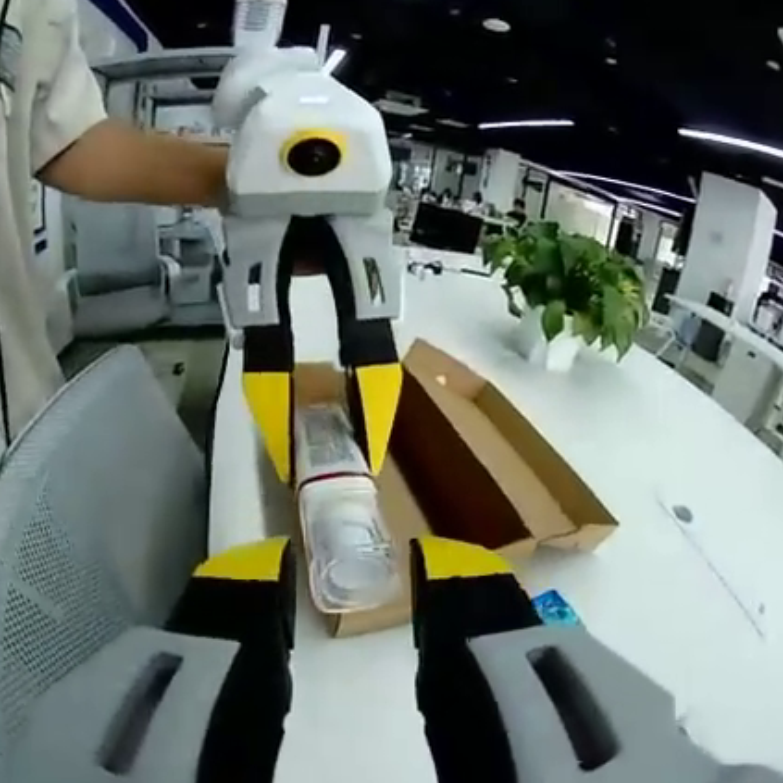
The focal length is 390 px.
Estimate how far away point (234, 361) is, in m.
0.632
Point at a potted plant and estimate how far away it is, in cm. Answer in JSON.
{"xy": [578, 287], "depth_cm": 62.4}
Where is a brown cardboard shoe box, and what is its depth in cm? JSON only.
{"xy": [471, 472], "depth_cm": 34.1}
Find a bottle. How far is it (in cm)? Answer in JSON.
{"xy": [352, 552], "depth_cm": 10.5}
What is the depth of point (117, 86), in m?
1.884
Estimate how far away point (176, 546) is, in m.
0.306
